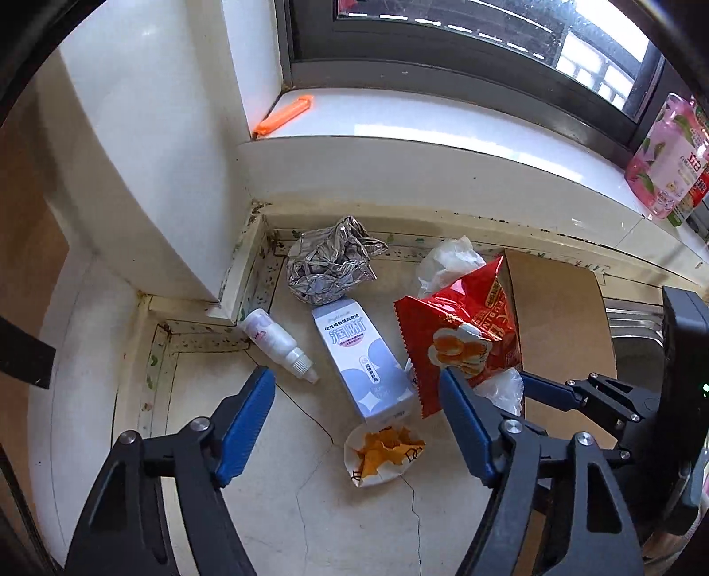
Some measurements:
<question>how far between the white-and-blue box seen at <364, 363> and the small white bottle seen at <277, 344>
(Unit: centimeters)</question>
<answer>6.8</answer>
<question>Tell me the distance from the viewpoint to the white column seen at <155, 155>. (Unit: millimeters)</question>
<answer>90</answer>
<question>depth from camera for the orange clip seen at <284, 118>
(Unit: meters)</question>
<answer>0.169</answer>
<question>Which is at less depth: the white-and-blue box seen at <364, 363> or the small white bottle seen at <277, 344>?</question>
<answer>white-and-blue box</answer>
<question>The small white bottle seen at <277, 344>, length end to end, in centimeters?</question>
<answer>7.2</answer>
